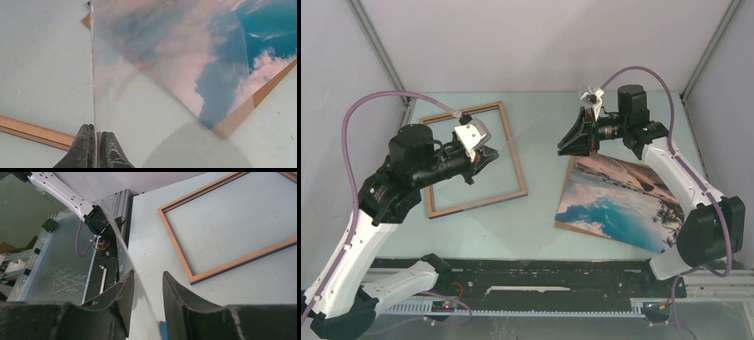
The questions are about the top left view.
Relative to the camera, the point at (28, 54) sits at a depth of fifty-nine centimetres.
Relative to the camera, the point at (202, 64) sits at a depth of fifty-six centimetres.
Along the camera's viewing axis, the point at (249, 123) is fifty-two centimetres out.
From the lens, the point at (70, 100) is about fifty-five centimetres away.
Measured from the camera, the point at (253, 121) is fifty-two centimetres away.
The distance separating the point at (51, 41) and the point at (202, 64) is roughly twenty-five centimetres.
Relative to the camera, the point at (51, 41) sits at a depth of sixty centimetres.
